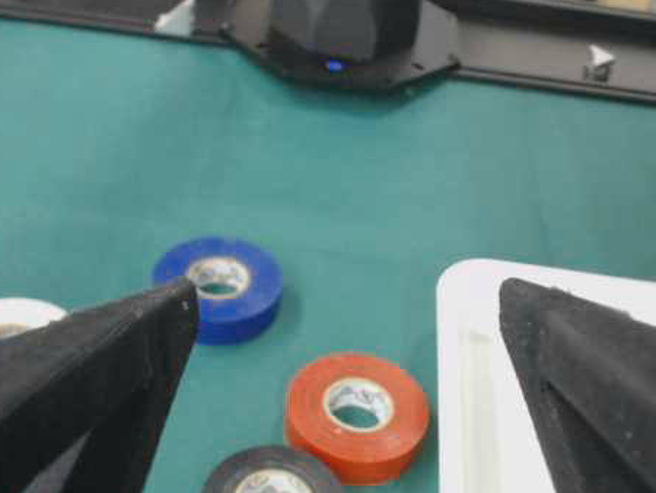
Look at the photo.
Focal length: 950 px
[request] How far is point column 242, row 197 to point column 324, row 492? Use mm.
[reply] 248
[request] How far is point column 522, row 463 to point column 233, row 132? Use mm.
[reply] 329
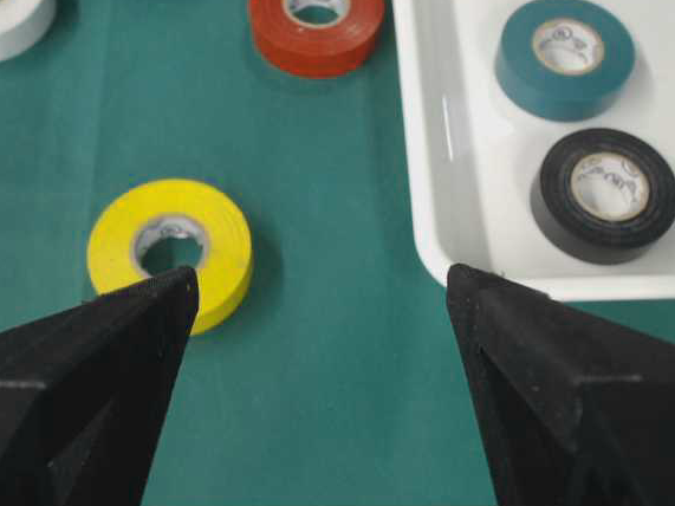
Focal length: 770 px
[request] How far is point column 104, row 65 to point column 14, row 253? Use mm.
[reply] 115
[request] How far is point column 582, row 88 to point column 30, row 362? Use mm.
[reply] 345
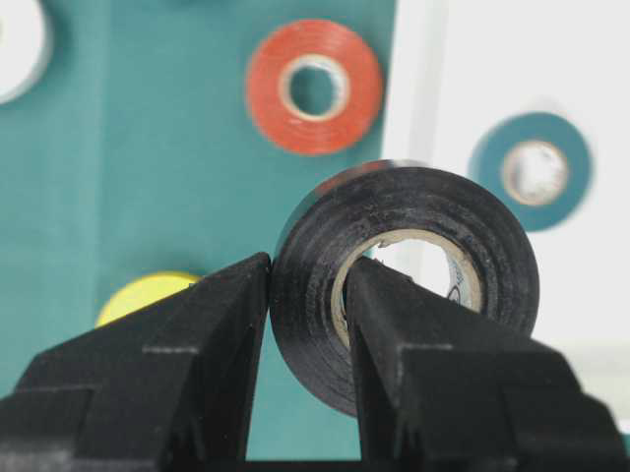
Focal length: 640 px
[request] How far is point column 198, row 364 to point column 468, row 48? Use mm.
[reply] 325
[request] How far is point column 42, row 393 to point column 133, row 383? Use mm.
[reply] 11
